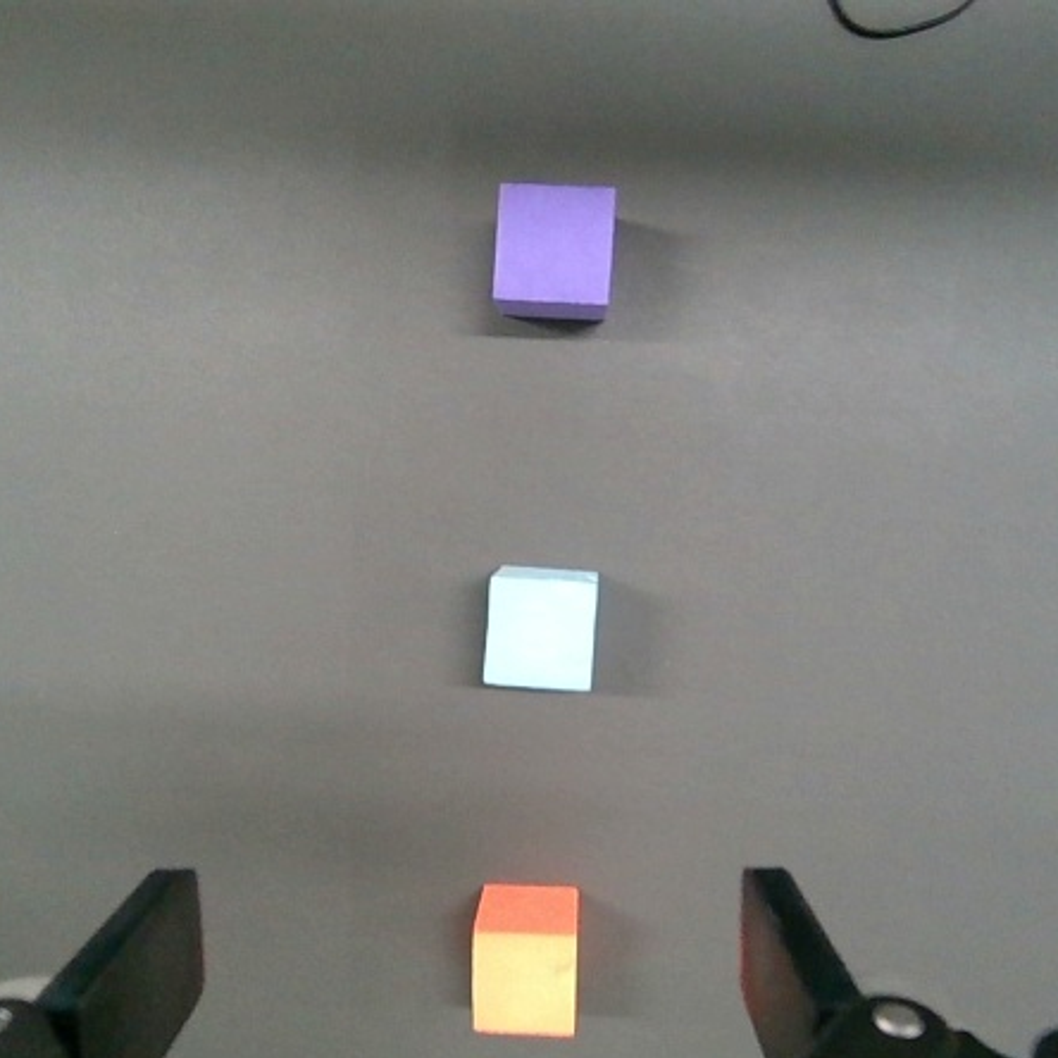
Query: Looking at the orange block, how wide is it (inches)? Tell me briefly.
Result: Around 2.3 inches, I'd say.
